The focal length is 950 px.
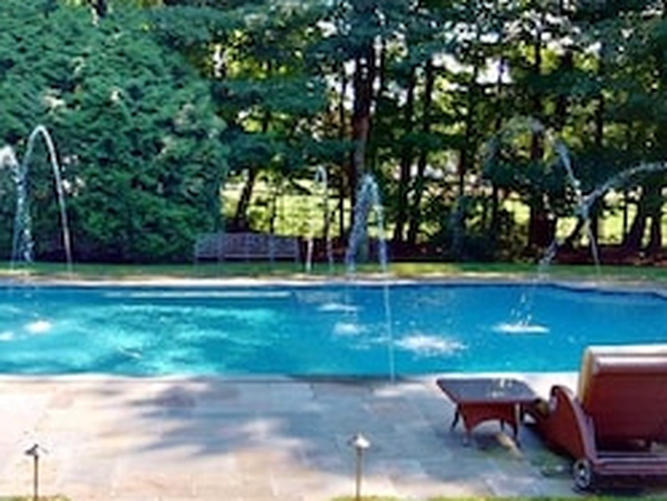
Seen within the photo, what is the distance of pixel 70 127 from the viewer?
16.1 meters

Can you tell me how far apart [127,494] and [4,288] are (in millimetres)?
8841

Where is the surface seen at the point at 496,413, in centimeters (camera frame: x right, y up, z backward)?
(107, -111, -665)

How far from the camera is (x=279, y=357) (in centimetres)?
1019

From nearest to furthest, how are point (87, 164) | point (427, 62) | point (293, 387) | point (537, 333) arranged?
point (293, 387), point (537, 333), point (87, 164), point (427, 62)

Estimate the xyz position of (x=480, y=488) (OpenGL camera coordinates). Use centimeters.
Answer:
(85, -142, -580)

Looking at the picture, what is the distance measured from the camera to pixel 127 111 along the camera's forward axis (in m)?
16.3

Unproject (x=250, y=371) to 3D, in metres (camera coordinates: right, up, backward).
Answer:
(-0.85, -1.20, -9.43)

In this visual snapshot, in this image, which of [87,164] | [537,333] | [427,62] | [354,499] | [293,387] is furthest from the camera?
[427,62]

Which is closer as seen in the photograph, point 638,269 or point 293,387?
point 293,387

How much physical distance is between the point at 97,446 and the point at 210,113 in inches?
448

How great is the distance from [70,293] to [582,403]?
8.87 metres

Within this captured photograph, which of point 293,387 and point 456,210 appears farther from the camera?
point 456,210

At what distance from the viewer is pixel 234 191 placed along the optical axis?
24.1m

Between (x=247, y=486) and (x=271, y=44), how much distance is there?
14.9 meters

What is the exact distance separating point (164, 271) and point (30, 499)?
9938 millimetres

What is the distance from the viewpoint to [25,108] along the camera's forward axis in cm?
1603

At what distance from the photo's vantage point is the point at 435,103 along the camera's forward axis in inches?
829

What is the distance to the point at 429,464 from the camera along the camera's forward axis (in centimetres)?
620

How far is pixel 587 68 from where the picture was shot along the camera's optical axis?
2046cm

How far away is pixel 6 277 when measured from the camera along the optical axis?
544 inches

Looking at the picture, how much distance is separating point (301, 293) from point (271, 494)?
846 cm

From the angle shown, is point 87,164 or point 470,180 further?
point 470,180
